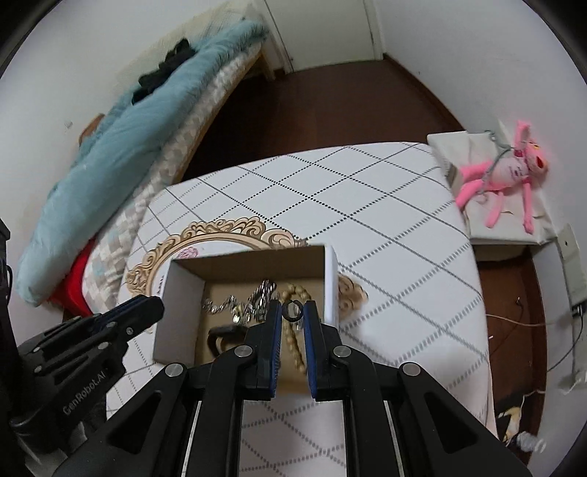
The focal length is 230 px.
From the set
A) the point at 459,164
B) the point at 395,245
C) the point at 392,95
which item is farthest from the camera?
the point at 392,95

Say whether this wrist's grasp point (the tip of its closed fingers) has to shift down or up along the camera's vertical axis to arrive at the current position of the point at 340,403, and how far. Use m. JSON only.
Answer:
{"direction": "down", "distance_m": 0.116}

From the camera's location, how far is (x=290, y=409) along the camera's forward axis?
19.3cm

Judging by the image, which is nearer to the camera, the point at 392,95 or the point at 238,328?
the point at 238,328

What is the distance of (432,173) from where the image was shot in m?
0.264

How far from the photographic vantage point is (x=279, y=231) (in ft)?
0.971

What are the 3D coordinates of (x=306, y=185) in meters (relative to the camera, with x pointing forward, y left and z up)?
(0.318, -0.022, 0.092)

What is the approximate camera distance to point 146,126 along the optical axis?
0.449m

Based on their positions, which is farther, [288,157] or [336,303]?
[288,157]

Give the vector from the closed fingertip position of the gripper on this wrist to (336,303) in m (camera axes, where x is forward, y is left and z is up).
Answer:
(0.065, -0.039, -0.012)

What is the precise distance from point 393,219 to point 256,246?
0.585 feet

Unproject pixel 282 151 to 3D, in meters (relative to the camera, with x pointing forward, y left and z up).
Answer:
(1.087, 0.048, 0.501)

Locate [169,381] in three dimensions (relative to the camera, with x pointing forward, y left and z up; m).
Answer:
(0.055, 0.039, -0.042)

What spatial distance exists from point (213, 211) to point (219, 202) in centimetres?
1.8

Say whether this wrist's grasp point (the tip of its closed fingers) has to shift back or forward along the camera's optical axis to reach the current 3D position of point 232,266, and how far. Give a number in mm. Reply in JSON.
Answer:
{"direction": "forward", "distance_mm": 108}

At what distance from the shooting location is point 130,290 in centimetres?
33.9

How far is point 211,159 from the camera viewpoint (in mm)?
1249

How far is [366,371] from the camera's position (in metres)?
0.062

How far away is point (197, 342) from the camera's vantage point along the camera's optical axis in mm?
254

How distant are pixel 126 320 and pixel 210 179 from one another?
339 millimetres

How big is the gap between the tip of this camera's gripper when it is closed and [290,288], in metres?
0.117

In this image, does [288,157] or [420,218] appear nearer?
[420,218]

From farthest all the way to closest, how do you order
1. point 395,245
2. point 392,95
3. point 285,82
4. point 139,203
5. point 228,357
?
point 285,82 > point 392,95 > point 139,203 > point 395,245 > point 228,357

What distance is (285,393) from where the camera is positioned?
0.663ft

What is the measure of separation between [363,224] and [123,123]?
0.668 metres

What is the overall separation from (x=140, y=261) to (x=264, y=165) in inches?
11.56

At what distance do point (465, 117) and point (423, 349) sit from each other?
110.4 centimetres
